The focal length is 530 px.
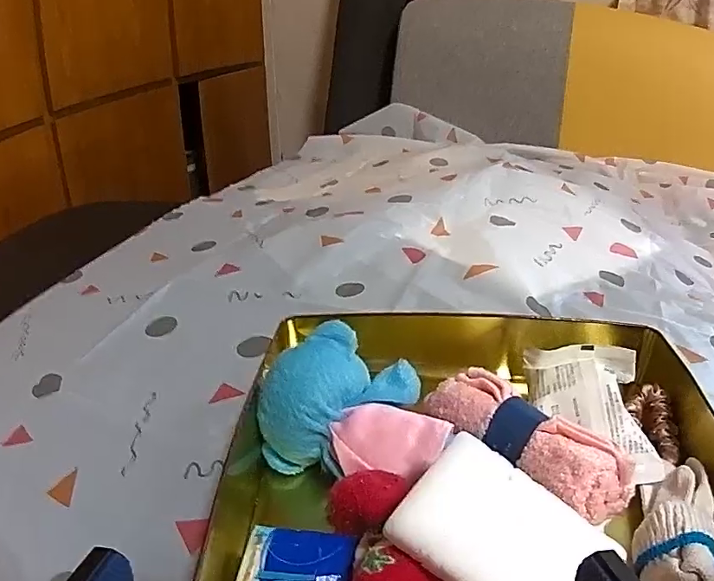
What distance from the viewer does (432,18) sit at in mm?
1082

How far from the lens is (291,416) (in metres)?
0.281

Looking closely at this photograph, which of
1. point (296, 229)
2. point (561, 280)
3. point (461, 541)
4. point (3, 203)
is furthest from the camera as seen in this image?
point (3, 203)

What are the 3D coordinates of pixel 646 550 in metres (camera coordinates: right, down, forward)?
(0.141, 0.118, 0.206)

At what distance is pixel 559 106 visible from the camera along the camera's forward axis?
98.3cm

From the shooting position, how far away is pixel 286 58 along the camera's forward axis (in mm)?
1498

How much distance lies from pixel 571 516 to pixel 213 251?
20.06 inches

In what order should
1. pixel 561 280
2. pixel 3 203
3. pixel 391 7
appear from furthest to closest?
pixel 391 7 → pixel 3 203 → pixel 561 280

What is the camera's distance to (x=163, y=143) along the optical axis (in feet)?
3.978

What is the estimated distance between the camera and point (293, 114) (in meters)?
1.575

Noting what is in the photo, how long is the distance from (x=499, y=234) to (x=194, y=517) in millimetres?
434

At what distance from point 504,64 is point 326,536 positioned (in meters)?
1.037

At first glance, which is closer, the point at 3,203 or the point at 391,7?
the point at 3,203

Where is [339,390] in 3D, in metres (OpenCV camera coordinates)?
(-0.009, 0.054, 0.283)

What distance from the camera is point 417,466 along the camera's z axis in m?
0.260

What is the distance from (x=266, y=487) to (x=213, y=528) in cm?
8.7

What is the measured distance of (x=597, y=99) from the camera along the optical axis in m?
0.943

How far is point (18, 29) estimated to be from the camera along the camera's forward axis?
0.770 m

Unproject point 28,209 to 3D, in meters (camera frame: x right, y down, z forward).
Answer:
(-0.630, -0.188, 0.892)

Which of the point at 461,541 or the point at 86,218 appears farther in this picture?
the point at 86,218

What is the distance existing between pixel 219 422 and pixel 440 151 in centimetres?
69.2

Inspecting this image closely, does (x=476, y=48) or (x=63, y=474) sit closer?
(x=63, y=474)

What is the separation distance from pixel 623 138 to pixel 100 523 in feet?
3.456
